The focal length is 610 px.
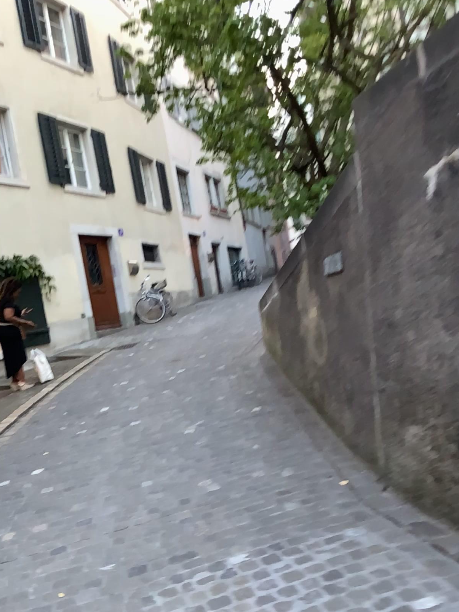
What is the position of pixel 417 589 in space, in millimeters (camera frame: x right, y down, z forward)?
(713, 1078, 2299)

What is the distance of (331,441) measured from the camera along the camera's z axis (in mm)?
4274

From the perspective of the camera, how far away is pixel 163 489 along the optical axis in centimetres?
393

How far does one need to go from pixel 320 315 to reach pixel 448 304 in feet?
6.29

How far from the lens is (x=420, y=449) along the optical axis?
2944 mm

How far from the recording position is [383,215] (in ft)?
10.4

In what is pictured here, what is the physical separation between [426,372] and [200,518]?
1482 mm

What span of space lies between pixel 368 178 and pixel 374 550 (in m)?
1.85

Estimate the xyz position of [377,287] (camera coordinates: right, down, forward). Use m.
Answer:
(0.80, -0.10, 3.32)

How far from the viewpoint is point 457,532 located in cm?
264

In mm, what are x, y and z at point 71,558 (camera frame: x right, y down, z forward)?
(-838, 1342, 3177)

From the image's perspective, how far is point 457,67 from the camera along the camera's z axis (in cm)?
250

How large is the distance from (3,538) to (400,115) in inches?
129

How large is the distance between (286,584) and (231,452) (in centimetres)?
191

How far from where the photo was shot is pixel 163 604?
254 cm

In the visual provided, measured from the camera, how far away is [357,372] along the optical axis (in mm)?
3726

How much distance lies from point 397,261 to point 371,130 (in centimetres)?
70

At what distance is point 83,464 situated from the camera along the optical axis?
4.83 meters
